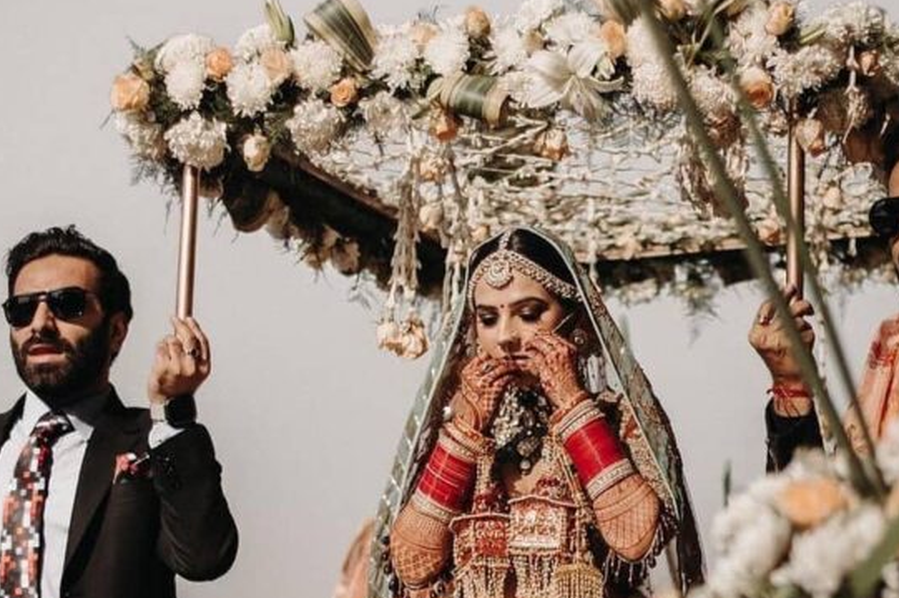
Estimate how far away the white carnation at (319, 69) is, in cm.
462.9
